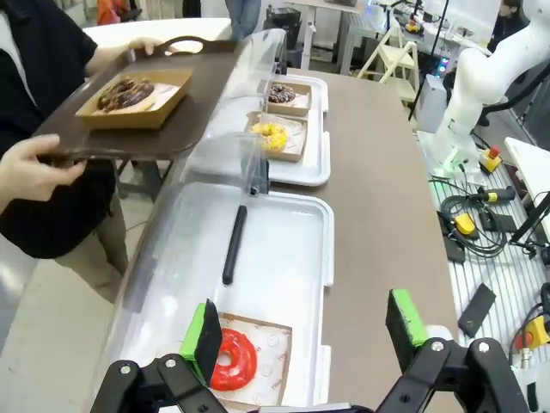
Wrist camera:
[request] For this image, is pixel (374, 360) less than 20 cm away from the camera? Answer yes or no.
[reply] no
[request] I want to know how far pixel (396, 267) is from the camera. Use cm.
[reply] 53.6
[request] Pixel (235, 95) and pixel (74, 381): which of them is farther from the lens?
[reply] pixel (74, 381)
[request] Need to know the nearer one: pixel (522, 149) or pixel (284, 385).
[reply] pixel (284, 385)
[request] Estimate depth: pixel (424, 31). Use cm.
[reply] 191.9
